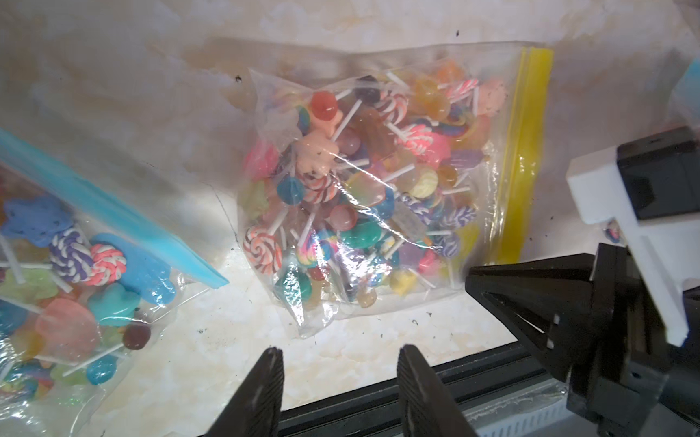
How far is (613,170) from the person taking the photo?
0.442ft

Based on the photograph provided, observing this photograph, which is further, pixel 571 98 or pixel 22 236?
pixel 571 98

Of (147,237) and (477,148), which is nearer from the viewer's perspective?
(147,237)

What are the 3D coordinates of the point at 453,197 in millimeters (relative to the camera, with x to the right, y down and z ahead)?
(72, -14, 196)

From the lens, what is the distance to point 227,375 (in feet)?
0.634

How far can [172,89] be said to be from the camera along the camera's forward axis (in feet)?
0.441

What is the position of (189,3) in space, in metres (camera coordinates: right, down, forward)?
(-0.079, -0.099, 0.127)

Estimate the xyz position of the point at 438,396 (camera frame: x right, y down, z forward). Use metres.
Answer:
(0.023, 0.044, 0.074)

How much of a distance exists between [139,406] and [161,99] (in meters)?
0.188

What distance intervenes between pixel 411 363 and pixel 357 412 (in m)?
0.195

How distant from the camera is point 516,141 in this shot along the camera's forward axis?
20.8 centimetres

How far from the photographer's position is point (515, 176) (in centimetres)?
21.6

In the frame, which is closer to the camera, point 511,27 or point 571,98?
point 511,27

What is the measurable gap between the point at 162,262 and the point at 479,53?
23.3 cm

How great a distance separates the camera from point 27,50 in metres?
0.113

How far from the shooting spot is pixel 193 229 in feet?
0.518

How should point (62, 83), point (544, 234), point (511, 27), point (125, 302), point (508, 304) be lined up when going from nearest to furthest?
point (62, 83) < point (125, 302) < point (511, 27) < point (508, 304) < point (544, 234)

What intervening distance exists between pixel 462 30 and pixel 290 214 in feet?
0.503

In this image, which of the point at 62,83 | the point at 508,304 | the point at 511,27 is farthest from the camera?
the point at 508,304

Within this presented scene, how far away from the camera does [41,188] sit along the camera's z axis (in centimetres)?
12.2

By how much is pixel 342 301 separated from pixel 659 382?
0.160 meters

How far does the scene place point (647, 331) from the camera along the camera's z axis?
0.504ft

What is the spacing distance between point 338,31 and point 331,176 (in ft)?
0.251
